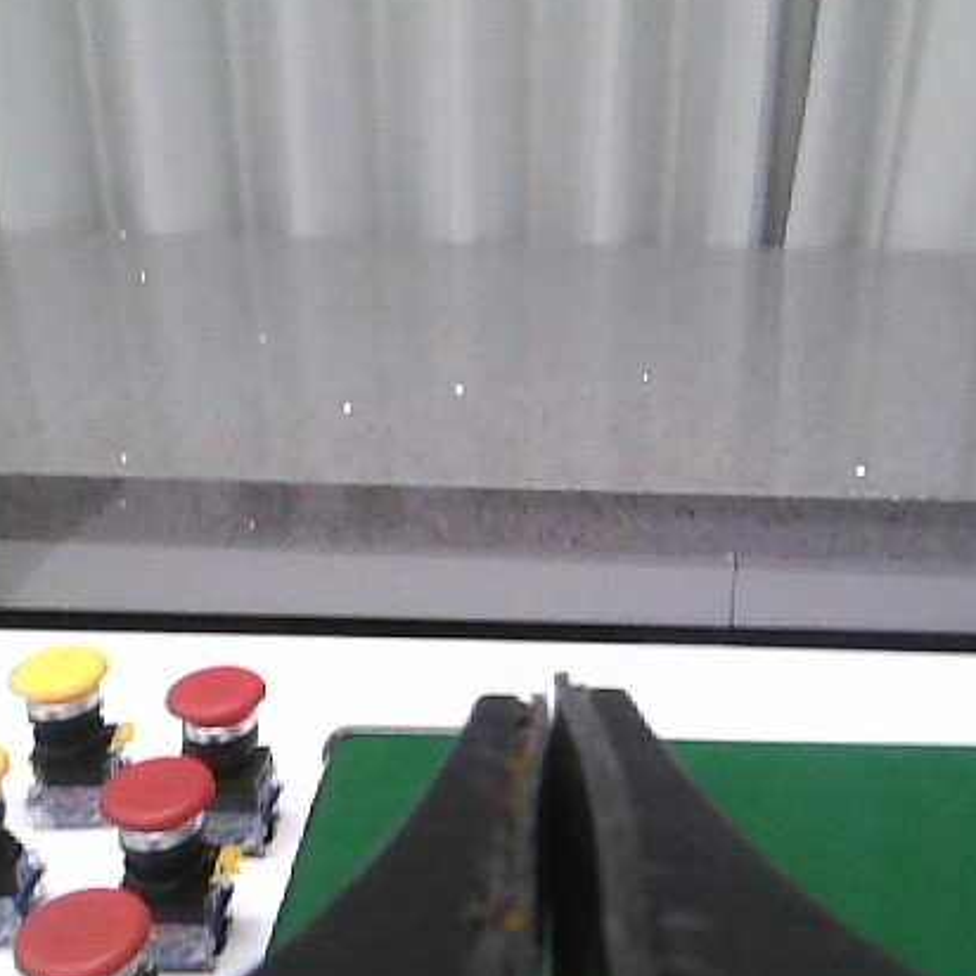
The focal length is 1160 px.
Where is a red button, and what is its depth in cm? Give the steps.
Pixel: (81, 936)
Opposite edges: (17, 938), (148, 938)
Size in pixels = 148 - 17 = 131 px
True size ≈ 3.7 cm
Depth = focal length · true size / size in pixels = 1160 · 3.7 / 131 = 32.8 cm
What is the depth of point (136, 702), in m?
0.58
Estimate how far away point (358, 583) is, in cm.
63.3
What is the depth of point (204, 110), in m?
1.13
